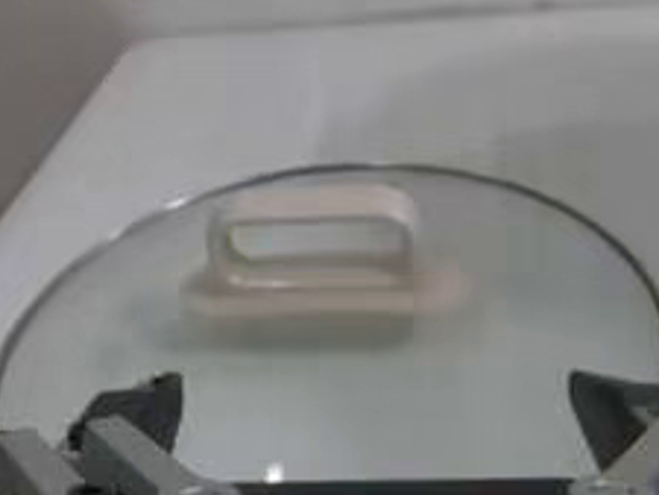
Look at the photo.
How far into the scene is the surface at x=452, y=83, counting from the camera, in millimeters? 620 millimeters
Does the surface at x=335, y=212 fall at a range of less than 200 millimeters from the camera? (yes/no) No
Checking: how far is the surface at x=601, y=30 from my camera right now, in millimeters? 666 millimeters
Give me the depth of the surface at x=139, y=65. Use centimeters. 70.3 centimeters
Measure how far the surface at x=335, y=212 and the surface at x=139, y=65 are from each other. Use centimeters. 37.7 centimeters
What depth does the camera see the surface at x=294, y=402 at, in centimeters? 38.9 centimeters
